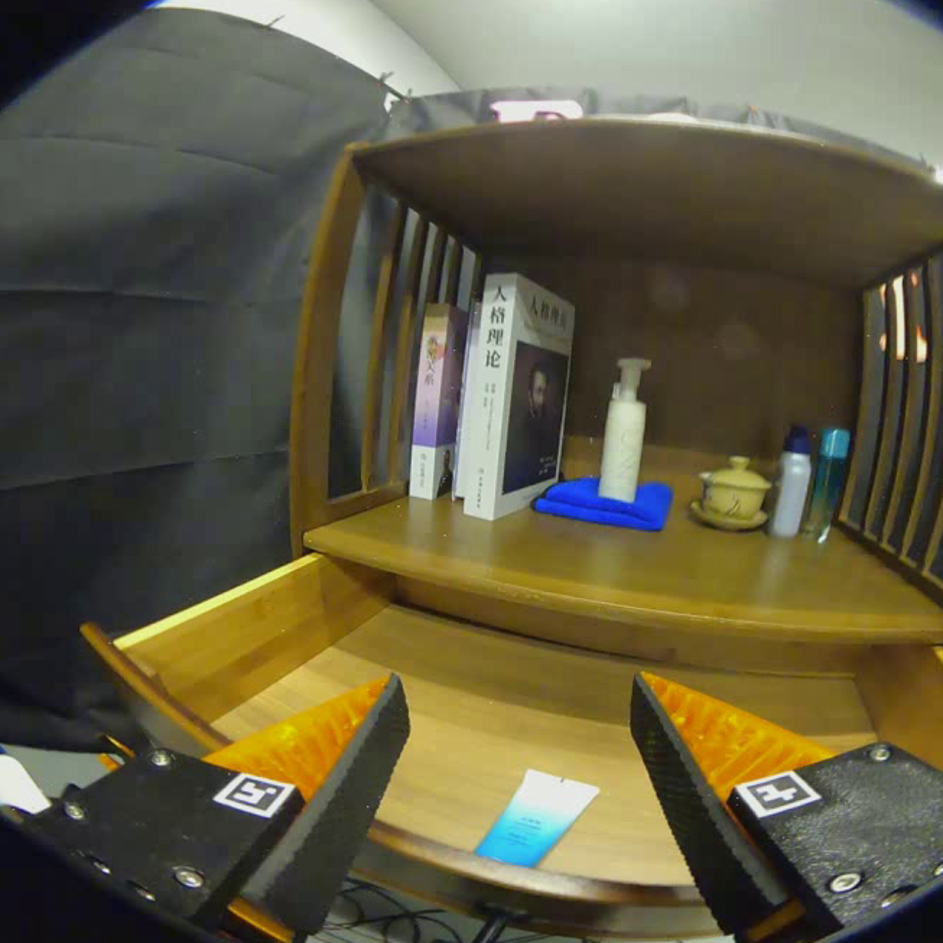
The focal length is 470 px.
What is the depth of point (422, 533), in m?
0.369
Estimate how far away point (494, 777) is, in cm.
23.2
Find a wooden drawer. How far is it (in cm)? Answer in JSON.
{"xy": [315, 627], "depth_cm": 33.2}
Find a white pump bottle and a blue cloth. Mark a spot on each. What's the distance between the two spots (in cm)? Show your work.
White pump bottle: at (624, 432), depth: about 48.7 cm
Blue cloth: at (572, 497), depth: about 47.3 cm
Difference in the image plane: about 9.6 cm
Depth difference = 48.7 - 47.3 = 1.4 cm
Straight-line distance = sqrt(difference in the image plane^2 + depth difference^2) = sqrt(9.6^2 + 1.4^2) = 9.7 cm
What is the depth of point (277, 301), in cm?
81.8
